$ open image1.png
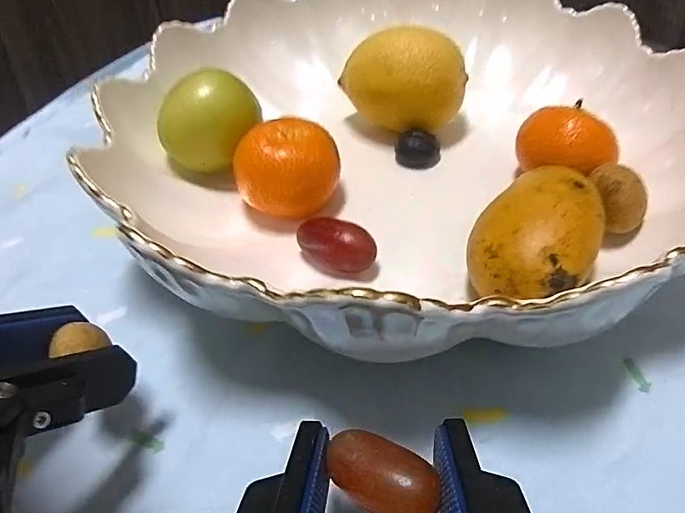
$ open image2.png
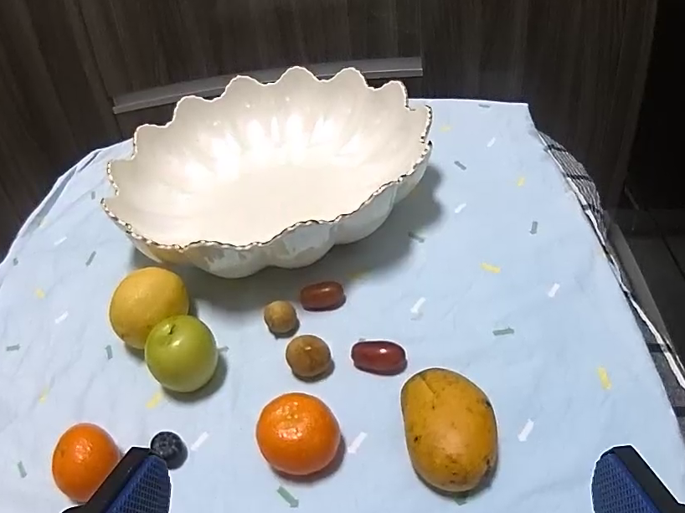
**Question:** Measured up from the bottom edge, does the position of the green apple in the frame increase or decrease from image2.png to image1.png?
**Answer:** increase

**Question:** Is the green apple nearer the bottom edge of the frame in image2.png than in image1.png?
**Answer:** yes

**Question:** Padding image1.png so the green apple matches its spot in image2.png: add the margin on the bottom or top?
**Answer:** top

